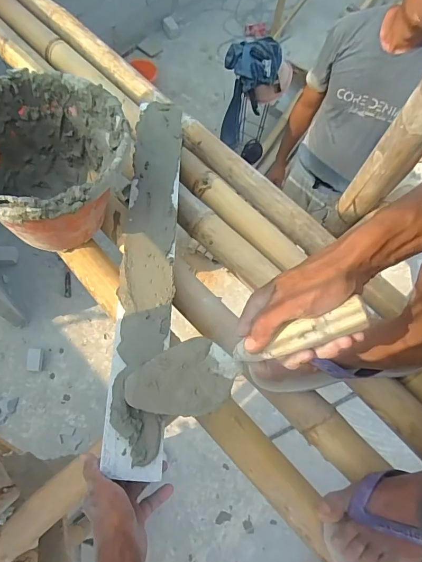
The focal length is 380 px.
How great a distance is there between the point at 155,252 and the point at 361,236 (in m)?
0.290

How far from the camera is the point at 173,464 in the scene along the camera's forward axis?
2.032 m

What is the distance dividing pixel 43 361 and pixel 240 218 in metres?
1.955

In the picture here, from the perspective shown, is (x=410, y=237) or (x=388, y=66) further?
(x=388, y=66)

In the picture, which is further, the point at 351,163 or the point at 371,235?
the point at 351,163

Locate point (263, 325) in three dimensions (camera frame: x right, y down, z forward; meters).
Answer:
(0.045, 0.043, 0.359)

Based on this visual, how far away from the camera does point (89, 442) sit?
202.1 cm

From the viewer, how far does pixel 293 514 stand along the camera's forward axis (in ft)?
1.653

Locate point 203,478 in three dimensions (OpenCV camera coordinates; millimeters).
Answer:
(-55, 1115, 2051)

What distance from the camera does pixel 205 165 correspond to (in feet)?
2.456

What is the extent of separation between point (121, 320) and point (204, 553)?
6.488 feet

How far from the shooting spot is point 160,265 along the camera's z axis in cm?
54.9

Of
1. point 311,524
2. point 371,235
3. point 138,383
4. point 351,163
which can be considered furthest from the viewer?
point 351,163

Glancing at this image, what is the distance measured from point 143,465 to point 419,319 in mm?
353

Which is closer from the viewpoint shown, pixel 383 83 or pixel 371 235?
pixel 371 235

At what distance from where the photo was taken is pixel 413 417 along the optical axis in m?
0.568

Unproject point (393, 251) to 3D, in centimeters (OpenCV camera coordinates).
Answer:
(15.9, -2.3, 37.5)

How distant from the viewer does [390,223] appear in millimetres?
360

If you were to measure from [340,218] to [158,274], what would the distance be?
45.2 centimetres

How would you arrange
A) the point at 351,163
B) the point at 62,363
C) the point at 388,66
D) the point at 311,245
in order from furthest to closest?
the point at 62,363
the point at 351,163
the point at 388,66
the point at 311,245

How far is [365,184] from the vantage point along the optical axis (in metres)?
0.729

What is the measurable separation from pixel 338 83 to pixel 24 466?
149.6 centimetres

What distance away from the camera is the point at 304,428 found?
55.4 cm
